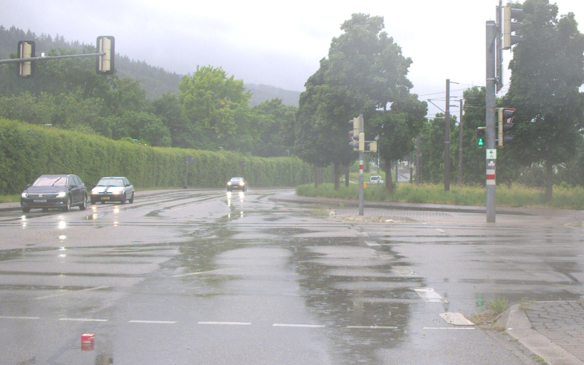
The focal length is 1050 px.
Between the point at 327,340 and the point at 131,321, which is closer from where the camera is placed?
the point at 327,340

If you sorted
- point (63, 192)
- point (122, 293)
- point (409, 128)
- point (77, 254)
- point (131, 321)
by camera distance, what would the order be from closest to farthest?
1. point (131, 321)
2. point (122, 293)
3. point (77, 254)
4. point (63, 192)
5. point (409, 128)

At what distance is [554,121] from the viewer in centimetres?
4502

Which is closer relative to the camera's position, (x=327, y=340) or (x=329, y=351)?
(x=329, y=351)

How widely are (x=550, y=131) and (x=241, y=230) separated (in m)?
23.0

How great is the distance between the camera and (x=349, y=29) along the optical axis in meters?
54.6

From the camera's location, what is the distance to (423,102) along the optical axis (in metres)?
53.0

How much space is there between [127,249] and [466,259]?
6.19m

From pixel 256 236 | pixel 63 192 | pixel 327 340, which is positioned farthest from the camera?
pixel 63 192

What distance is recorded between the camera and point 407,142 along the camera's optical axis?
5423 cm

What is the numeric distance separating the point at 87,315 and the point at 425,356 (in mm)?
3785

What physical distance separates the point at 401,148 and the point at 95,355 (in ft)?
150

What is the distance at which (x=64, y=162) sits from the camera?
6137 cm

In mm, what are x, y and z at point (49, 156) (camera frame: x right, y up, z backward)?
(-13269, 1423, -57522)

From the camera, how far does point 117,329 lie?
984cm

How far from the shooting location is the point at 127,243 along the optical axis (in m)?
21.1

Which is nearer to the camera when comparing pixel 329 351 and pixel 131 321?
pixel 329 351

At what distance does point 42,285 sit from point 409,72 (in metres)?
40.8

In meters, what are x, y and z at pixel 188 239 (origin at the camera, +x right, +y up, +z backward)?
(-2.21, -1.20, -22.49)

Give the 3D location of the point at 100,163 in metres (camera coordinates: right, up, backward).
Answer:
(-13.03, 1.28, -71.45)

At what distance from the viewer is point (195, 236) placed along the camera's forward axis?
23.5 metres

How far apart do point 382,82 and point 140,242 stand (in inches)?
1278

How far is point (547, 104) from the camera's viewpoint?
44956 millimetres
